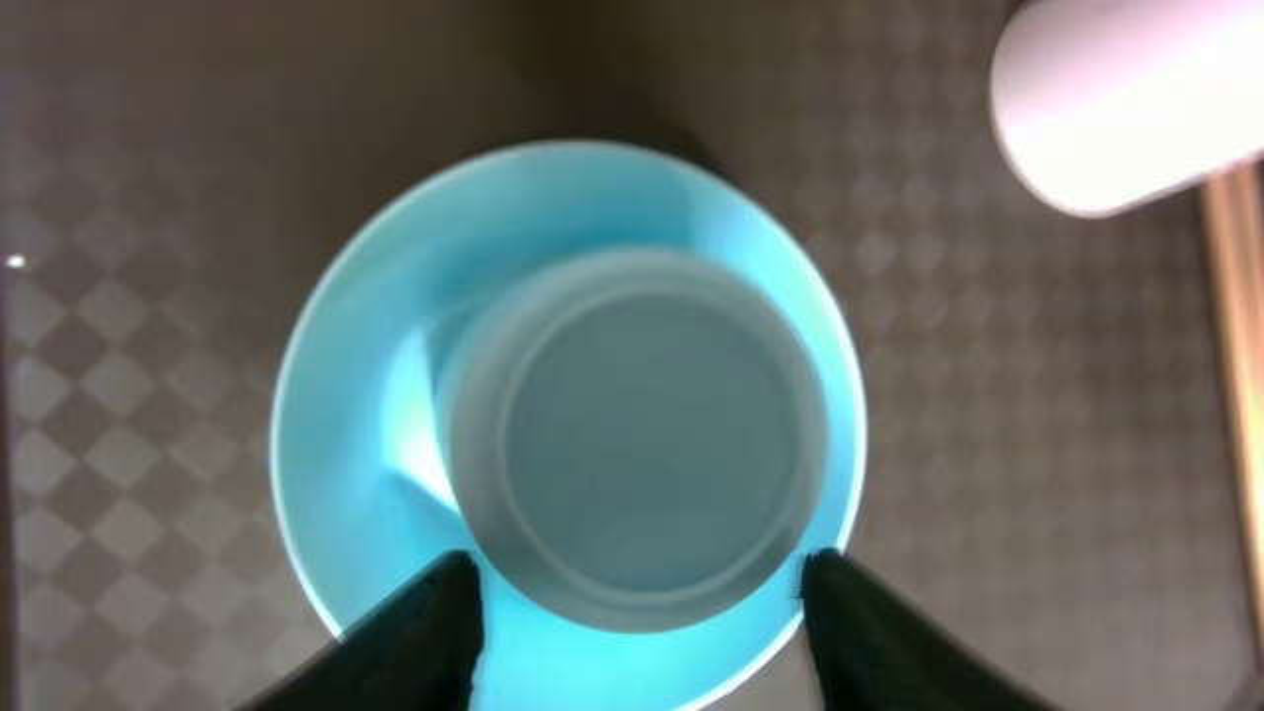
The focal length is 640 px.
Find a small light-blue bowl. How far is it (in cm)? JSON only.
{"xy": [348, 435], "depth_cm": 13.3}
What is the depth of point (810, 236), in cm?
19.1
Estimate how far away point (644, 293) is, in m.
0.08
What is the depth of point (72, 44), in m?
0.15
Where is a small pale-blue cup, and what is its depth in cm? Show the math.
Pixel: (642, 445)
Edge pixels: (628, 250), (644, 630)
Apparent size = √((644 - 628)² + (630 - 250)²) = 380 px
Real size ≈ 4.7 cm
Depth = focal length · real size / apparent size = 640 · 4.7 / 380 = 7.9 cm
